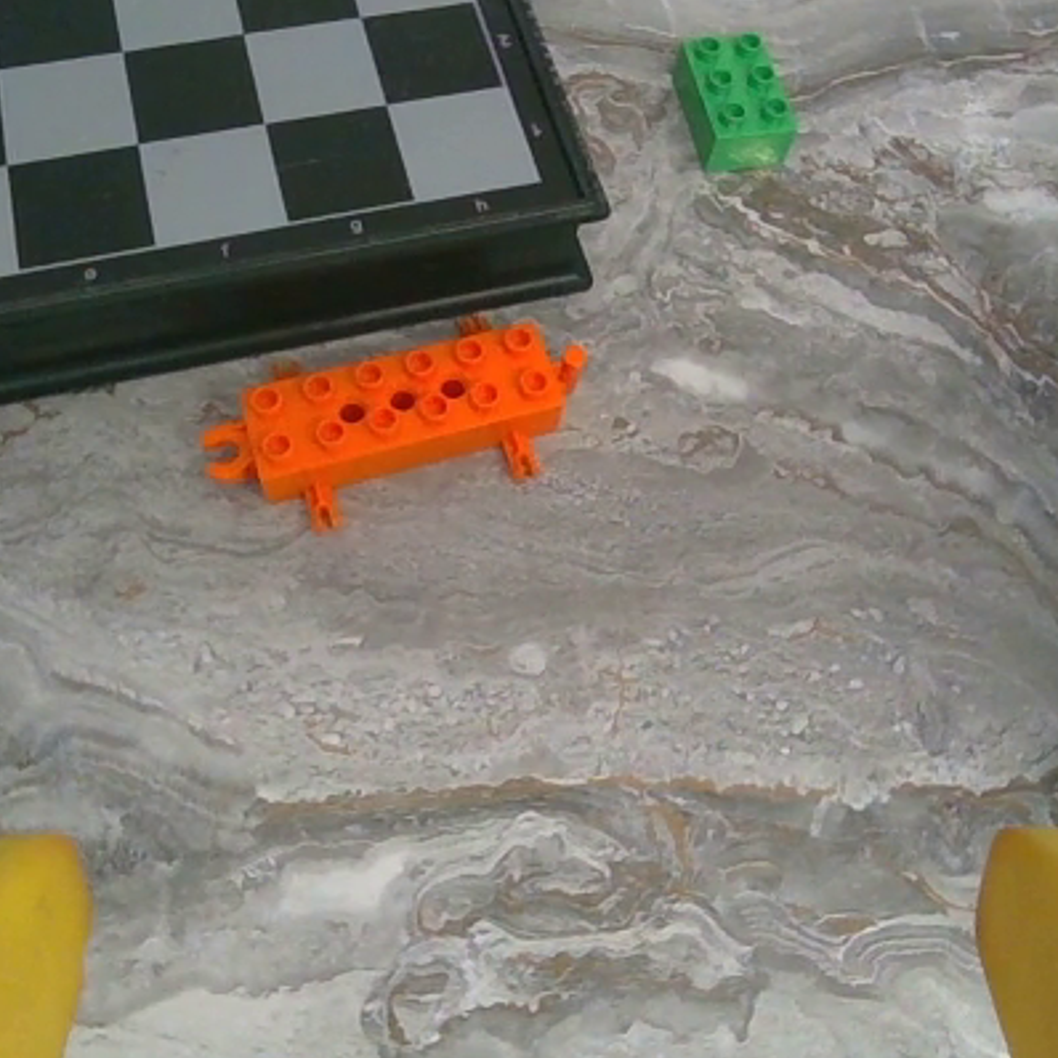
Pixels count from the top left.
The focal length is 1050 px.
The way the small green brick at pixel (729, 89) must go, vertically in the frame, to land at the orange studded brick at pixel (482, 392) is down.
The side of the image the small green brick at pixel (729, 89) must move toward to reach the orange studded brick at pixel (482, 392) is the left.
